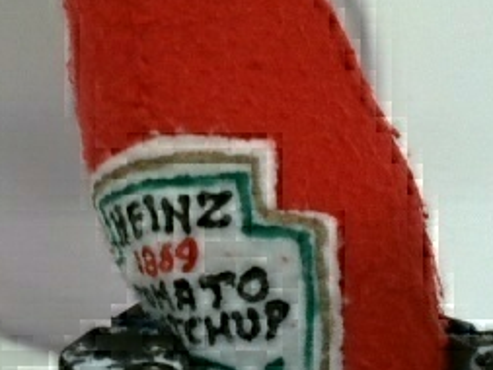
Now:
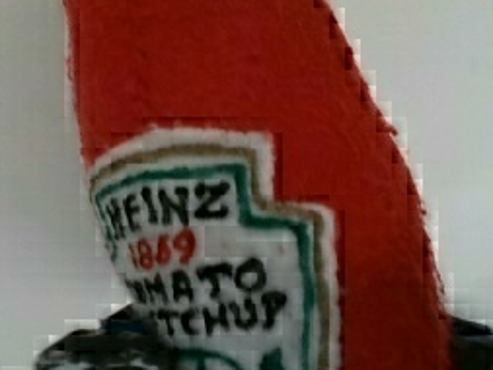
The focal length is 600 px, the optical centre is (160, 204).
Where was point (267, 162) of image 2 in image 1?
moved
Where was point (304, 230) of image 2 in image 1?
moved
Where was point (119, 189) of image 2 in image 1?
moved
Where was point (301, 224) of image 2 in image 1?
moved
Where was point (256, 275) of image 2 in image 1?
moved
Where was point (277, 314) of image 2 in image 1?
moved
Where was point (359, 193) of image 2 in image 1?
moved
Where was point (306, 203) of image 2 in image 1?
moved
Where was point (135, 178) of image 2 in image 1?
moved
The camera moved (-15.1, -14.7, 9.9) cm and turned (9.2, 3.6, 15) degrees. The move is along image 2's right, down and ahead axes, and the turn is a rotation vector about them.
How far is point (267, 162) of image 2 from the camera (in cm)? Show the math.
In image 1: it moved, so can't triangulate
Depth by eye: about 12.1 cm
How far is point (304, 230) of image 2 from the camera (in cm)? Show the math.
In image 1: it moved, so can't triangulate
Depth by eye: about 12.3 cm
